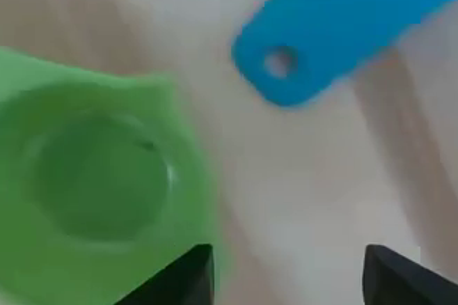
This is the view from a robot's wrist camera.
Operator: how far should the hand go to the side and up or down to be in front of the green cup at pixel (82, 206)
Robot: left by 6.0 centimeters; up by 0.3 centimeters
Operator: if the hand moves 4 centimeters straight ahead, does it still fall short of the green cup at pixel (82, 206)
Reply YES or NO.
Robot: NO
